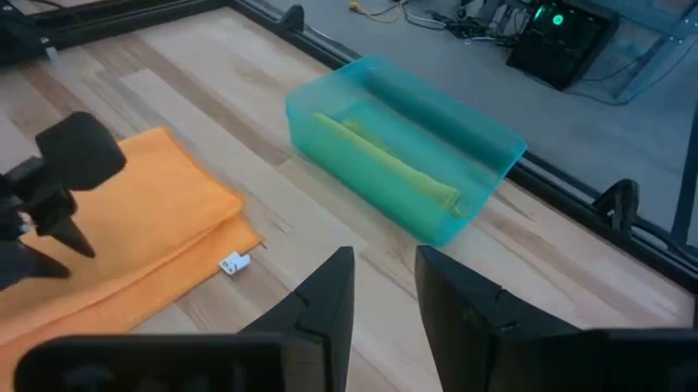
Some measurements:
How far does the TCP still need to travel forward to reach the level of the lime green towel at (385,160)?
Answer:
28.2 cm
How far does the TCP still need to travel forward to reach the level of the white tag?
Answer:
20.1 cm
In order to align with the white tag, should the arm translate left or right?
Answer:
left
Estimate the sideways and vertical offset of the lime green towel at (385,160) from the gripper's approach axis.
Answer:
2.8 cm right, then 4.3 cm down
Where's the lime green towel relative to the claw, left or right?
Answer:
right
